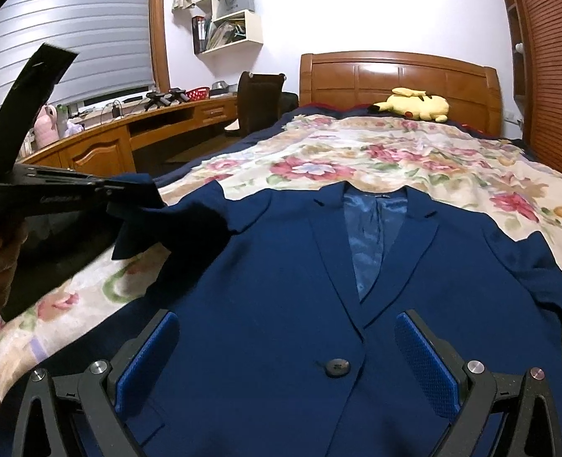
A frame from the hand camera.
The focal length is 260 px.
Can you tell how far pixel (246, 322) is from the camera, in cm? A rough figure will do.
The camera is 23 centimetres from pixel (246, 322).
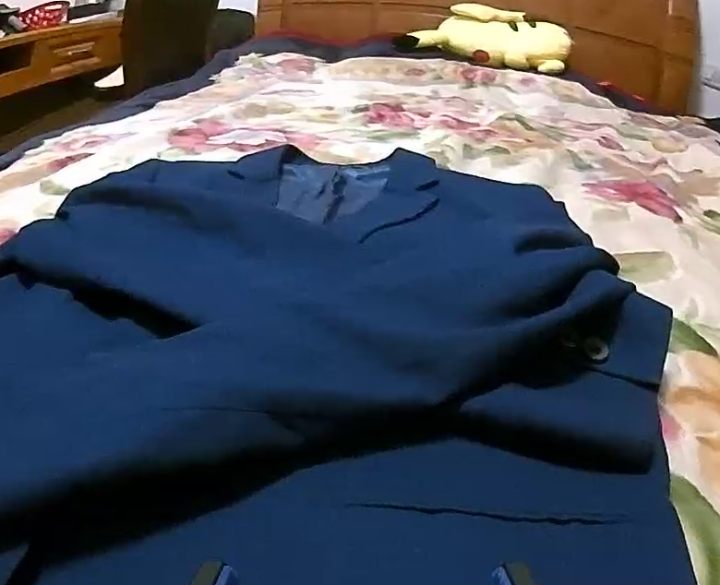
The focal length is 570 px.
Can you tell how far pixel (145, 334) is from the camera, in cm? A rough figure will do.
The camera is 25 centimetres from pixel (145, 334).
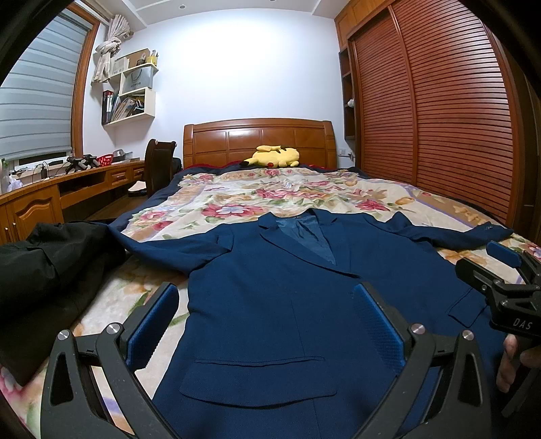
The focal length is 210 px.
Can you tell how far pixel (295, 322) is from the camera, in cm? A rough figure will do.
The camera is 21 centimetres from pixel (295, 322).
